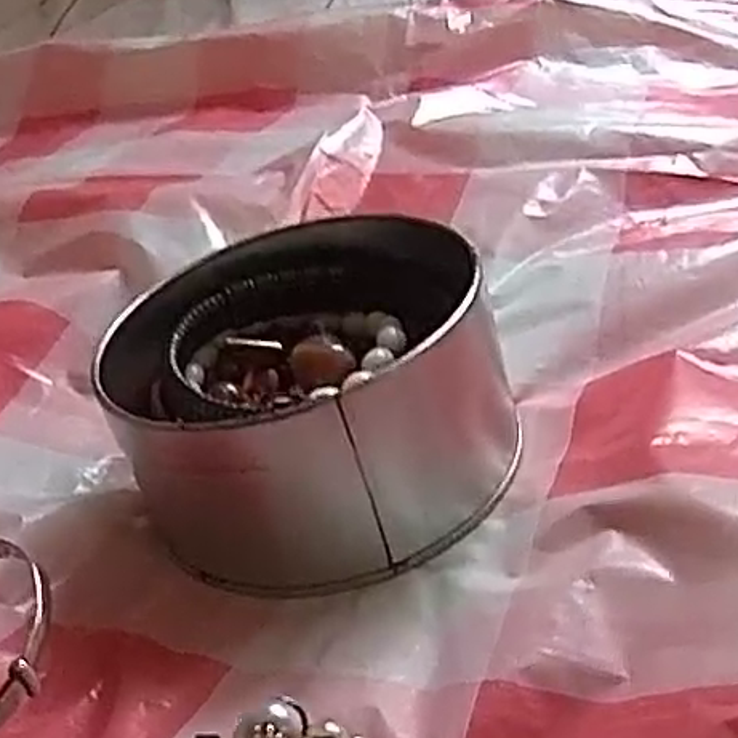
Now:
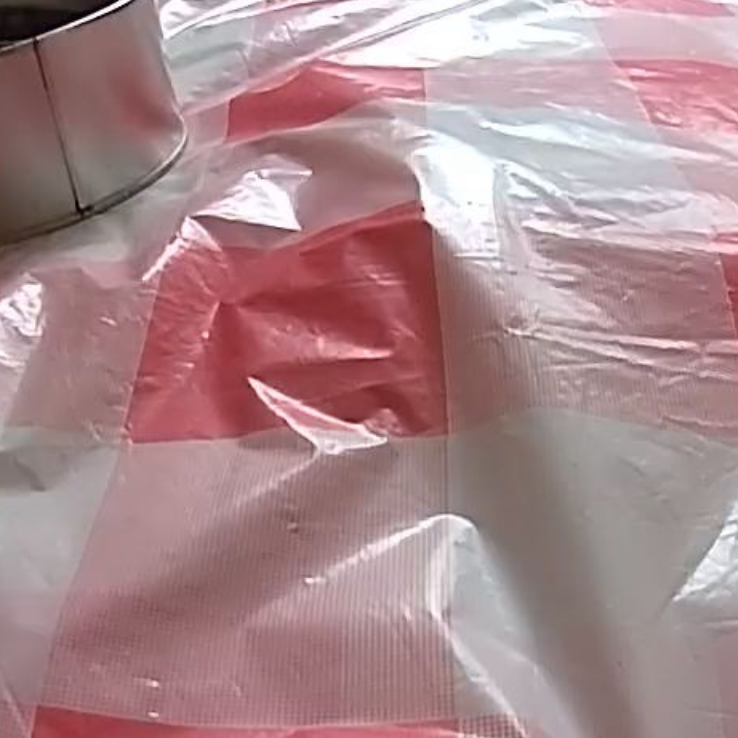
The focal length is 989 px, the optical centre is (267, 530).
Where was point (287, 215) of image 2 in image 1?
[616, 659]
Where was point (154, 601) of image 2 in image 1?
out of view
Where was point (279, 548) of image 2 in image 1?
out of view
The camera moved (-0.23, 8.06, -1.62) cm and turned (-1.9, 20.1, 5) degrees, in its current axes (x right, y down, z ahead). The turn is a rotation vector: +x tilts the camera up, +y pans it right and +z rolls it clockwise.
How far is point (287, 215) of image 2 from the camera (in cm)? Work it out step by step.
Match in image 1: (616, 659)
Lens distortion: too large to triangulate
Depth ≈ 20.2 cm
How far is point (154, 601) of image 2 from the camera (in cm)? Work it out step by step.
Match in image 1: out of view, so can't triangulate
Depth ≈ 14.3 cm
